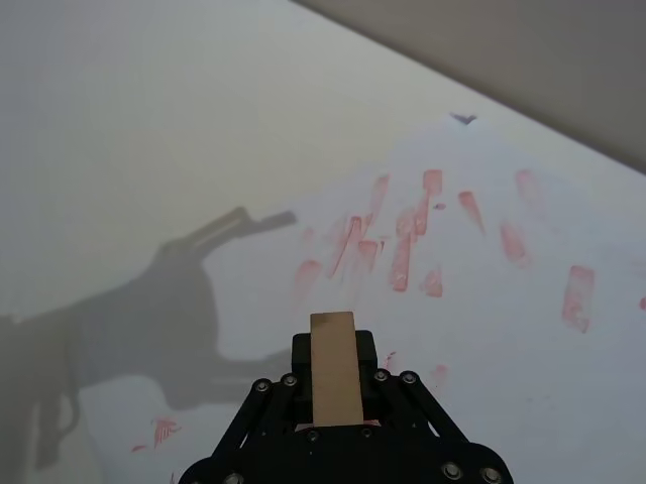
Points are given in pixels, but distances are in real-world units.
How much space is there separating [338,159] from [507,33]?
0.531 ft

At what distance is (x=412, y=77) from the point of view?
308 millimetres

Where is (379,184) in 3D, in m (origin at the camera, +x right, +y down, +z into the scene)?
(0.034, -0.036, 0.247)

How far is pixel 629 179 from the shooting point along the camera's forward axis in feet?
0.80

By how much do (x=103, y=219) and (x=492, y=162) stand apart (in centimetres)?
25.3

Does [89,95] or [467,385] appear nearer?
[467,385]

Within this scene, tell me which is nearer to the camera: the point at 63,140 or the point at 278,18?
the point at 63,140

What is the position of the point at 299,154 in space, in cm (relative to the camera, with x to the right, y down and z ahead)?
(-1.7, -5.9, 26.7)

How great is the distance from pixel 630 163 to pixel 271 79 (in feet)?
0.89

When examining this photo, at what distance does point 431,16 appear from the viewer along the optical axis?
31.8 cm

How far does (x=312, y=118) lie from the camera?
286mm

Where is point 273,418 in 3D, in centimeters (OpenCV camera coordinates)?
(-1.6, 5.6, 12.5)

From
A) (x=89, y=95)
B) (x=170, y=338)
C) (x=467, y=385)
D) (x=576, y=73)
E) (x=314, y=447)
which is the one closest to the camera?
(x=314, y=447)

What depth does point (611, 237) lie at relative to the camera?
0.718 feet

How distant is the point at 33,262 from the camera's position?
0.24m

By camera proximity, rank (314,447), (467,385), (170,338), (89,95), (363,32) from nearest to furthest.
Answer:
(314,447), (467,385), (170,338), (89,95), (363,32)

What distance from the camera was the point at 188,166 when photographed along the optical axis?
0.27 metres

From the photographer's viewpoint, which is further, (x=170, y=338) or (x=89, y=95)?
(x=89, y=95)

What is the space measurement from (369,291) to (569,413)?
4.09 inches

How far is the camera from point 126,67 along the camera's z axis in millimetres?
338

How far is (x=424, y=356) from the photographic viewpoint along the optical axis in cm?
18.9

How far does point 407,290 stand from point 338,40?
24.4cm

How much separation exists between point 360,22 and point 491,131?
0.581 ft
